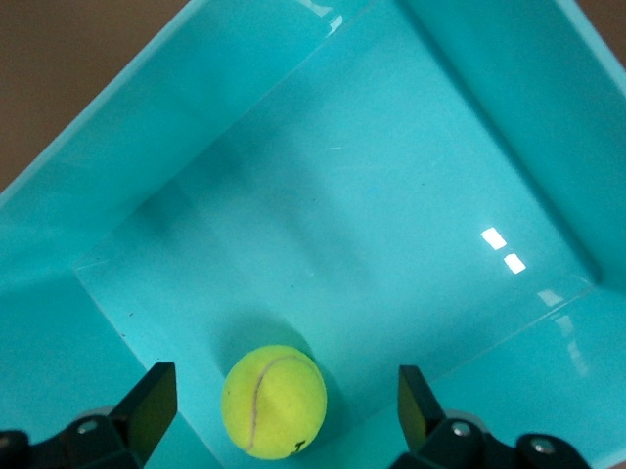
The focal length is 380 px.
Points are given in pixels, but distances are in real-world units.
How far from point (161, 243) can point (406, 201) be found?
0.557 ft

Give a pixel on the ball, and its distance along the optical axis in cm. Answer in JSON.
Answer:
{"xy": [275, 401], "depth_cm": 21.6}

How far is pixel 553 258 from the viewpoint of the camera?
0.738ft

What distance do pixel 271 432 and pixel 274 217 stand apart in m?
0.13

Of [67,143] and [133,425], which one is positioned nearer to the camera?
[133,425]

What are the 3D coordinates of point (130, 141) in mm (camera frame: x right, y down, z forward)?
(-94, -48, 191)

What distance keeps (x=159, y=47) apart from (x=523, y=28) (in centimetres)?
14.2

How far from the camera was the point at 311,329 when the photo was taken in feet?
0.85

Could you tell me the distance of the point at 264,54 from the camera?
19.7cm

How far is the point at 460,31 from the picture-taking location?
0.19m

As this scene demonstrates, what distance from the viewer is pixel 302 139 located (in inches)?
9.37

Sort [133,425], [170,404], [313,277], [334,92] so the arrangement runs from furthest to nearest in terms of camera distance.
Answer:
[313,277] > [334,92] > [170,404] > [133,425]

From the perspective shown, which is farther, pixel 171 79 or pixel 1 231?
pixel 1 231

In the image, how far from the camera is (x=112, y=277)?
278 millimetres

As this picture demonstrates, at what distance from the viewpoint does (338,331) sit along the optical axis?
256 mm

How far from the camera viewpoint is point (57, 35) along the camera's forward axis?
251 millimetres

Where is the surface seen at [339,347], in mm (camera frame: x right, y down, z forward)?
(17, 76, 257)

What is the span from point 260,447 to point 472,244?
17.5cm
